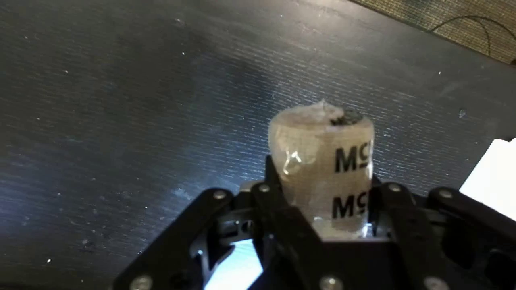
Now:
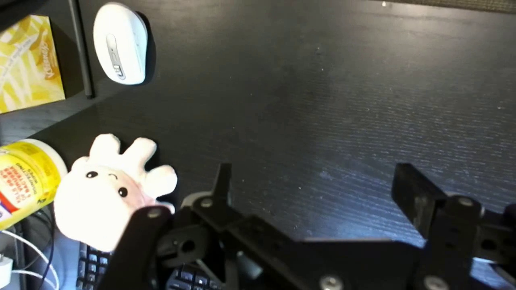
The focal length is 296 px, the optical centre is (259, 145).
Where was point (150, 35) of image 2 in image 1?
out of view
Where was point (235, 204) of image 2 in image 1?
[50, 224]
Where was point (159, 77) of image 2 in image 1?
out of view
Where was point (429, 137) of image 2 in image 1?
hidden
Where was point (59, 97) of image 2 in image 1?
out of view
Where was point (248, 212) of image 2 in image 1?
[70, 234]
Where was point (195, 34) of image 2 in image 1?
out of view
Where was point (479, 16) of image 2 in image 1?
[385, 24]
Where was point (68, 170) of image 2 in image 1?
out of view
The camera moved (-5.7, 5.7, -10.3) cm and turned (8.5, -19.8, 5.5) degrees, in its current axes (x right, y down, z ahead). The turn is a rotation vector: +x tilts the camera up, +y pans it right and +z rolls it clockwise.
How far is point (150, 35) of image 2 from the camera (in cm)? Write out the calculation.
Match in image 1: out of view, so can't triangulate
Estimated depth ≈ 38.5 cm
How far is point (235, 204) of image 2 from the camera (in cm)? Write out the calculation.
Match in image 1: (50, 224)
Lens distortion: small
With the camera's turn undone = (50, 224) rotated by (-8.5, 19.8, -5.5) degrees = (180, 271)
Disparity in y = 271 - 204 = 67 px
Pixels from centre = 271 - 145 = 126 px
Depth = (focal length * move down - pixels from centre * move ahead) / disparity = (296 * 5.7 - 126 * (-10.3)) / 67 = (1687.2 - (-1297.8)) / 67 = 2985 / 67 = 44.6 cm
